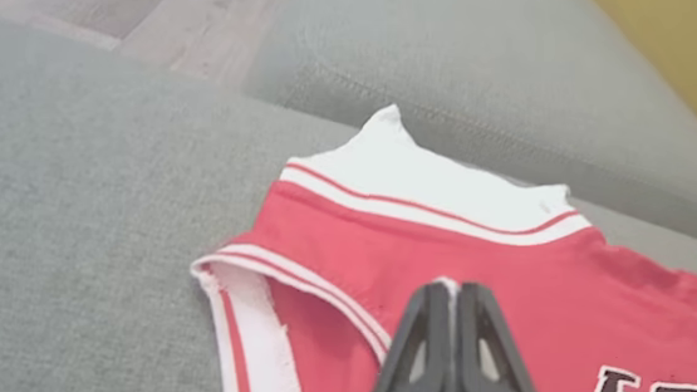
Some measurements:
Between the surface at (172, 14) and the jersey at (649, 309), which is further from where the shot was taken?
the surface at (172, 14)
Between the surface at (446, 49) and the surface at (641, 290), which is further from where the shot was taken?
the surface at (446, 49)
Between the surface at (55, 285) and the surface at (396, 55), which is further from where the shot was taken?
the surface at (396, 55)
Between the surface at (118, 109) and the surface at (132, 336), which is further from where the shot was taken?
the surface at (118, 109)
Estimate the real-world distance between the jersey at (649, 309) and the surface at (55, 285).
25.6 cm
